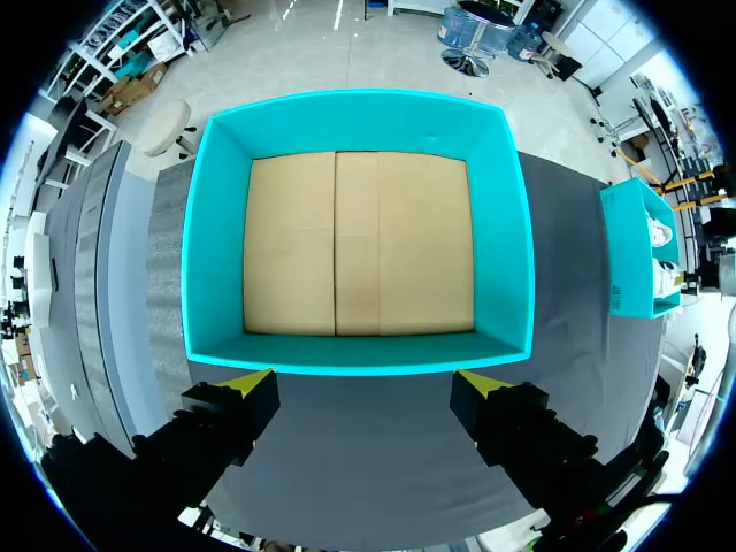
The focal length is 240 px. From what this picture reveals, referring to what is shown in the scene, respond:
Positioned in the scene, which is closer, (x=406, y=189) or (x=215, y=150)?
(x=215, y=150)

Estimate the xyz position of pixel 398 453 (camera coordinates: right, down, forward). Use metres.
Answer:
(0.057, 0.299, 0.345)

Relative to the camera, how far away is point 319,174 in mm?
339

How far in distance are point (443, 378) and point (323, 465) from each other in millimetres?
267

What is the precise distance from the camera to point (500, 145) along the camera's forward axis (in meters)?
0.229

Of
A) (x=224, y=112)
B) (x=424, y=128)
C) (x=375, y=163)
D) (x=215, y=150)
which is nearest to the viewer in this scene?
(x=224, y=112)

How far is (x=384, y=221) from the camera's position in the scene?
13.44 inches

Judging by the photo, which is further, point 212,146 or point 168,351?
point 168,351

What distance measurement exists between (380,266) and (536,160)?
388mm

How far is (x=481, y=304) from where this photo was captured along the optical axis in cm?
31.8

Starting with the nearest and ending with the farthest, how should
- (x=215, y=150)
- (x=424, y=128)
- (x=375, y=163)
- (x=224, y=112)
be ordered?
1. (x=224, y=112)
2. (x=215, y=150)
3. (x=424, y=128)
4. (x=375, y=163)

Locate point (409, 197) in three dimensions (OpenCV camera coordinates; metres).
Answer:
(0.065, -0.126, 0.342)

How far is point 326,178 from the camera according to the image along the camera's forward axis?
0.339 meters

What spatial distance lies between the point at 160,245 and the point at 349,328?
1.317ft

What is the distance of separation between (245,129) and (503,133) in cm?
33.0

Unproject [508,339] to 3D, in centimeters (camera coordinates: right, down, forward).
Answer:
(16.6, 6.7, 24.2)

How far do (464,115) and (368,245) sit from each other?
0.732ft

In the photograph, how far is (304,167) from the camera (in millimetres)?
339

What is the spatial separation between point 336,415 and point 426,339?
19.0 centimetres

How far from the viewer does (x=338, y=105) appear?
230 millimetres

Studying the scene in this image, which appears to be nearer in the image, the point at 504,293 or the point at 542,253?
the point at 504,293

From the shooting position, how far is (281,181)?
339 millimetres

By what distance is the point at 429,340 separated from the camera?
0.302 metres
